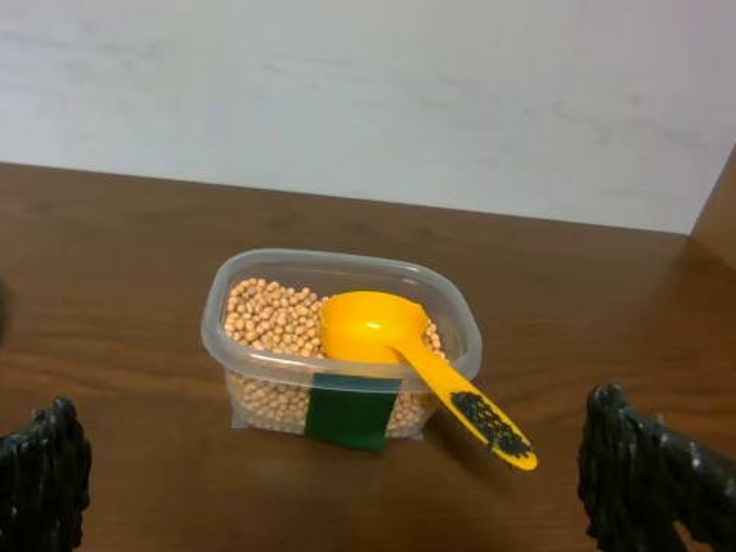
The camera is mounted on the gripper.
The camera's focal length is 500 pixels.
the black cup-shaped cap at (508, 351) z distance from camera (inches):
Not in this picture
dist the point at (405, 387) to the point at (45, 453) (inches):
7.6
